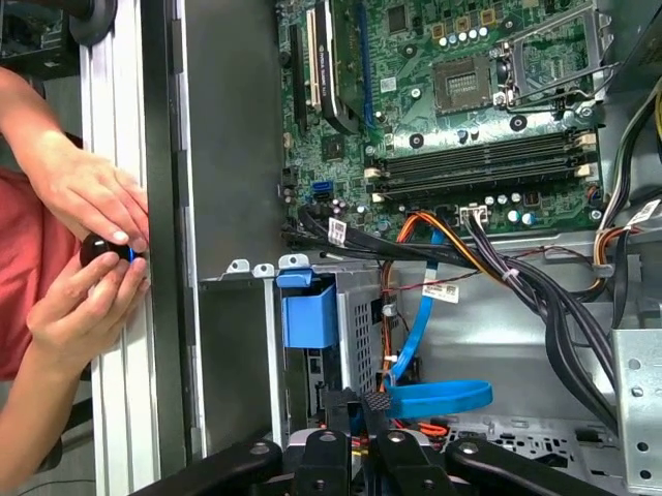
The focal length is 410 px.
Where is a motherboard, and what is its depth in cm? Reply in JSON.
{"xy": [451, 109], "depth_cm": 31.9}
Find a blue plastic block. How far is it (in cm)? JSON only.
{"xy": [308, 315], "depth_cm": 20.9}
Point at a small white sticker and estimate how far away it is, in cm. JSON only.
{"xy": [387, 85], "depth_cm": 34.1}
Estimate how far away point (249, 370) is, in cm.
29.7
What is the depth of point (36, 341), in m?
0.414
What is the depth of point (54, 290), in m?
0.401
